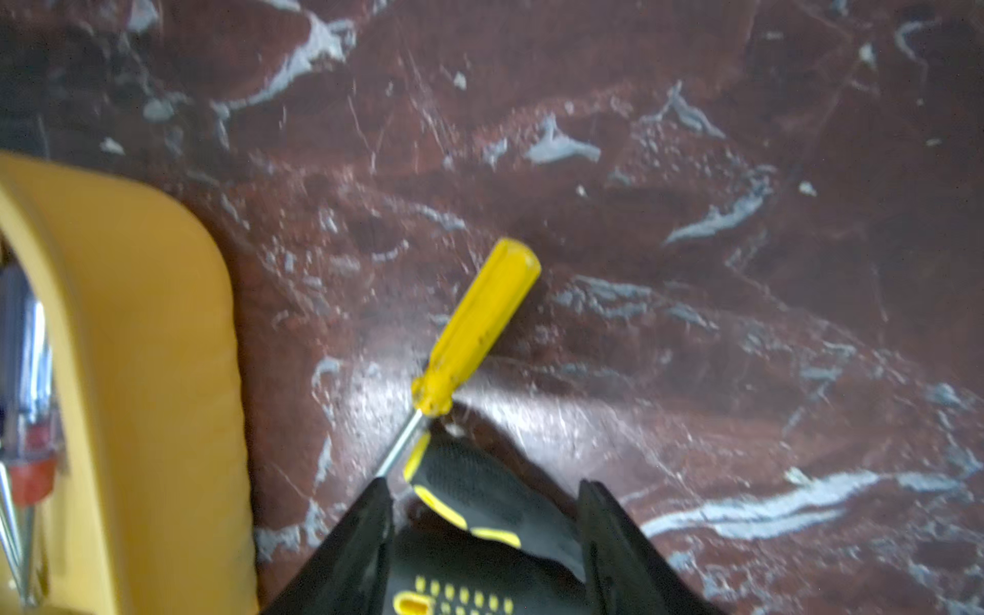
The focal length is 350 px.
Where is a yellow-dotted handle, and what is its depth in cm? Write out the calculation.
Position in the image: (510, 270)
Endpoints: (421, 412), (525, 246)
Size in pixels = √((525 − 421)² + (412 − 246)²) = 196 px
True size ≈ 6.9 cm
Depth = focal length × true size / size in pixels = 350 × 6.9 / 196 = 12.3 cm
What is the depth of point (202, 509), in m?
0.123
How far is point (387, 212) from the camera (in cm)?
13.4
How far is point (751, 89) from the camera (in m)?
0.115
